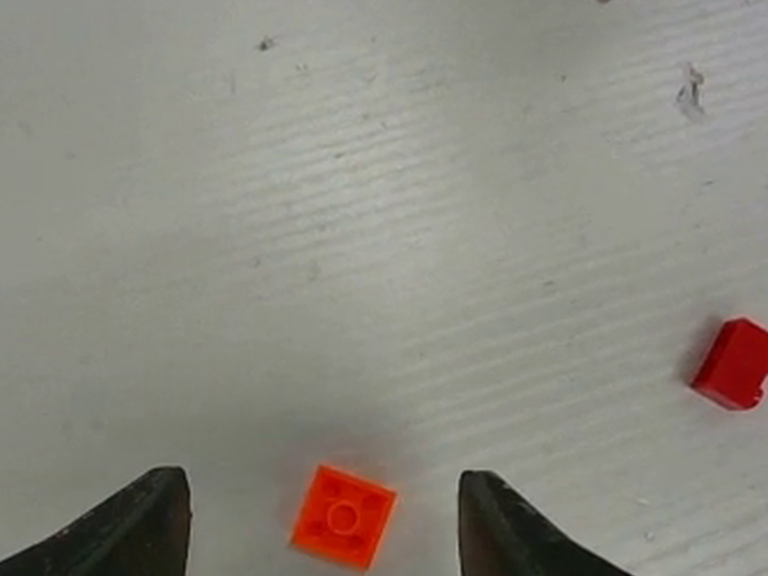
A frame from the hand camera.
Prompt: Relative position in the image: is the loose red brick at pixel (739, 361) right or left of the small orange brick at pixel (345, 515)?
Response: right

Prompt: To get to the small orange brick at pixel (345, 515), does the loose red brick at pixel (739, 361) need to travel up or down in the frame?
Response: down

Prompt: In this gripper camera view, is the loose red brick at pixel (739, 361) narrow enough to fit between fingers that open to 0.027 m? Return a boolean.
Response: true

